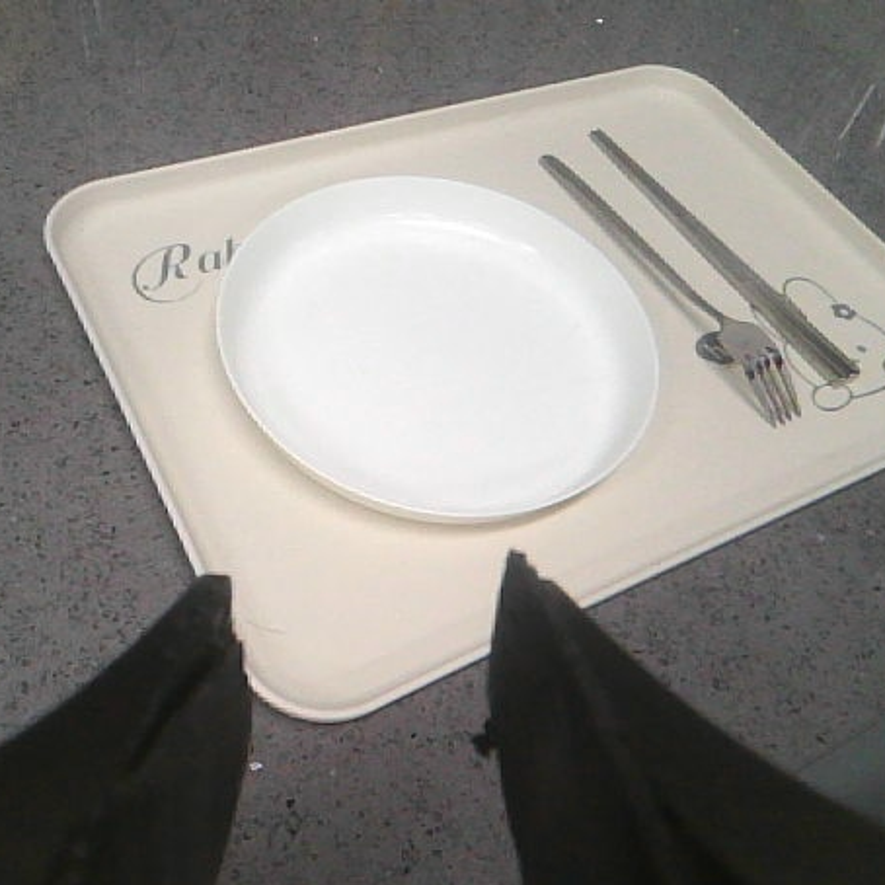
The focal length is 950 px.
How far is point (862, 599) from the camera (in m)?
0.363
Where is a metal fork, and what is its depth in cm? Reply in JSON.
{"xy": [741, 342], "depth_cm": 42.8}
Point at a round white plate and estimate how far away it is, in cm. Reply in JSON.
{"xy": [439, 349], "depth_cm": 40.4}
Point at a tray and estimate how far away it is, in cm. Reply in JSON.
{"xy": [365, 603], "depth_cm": 33.5}
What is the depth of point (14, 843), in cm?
6.5
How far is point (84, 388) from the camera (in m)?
0.374
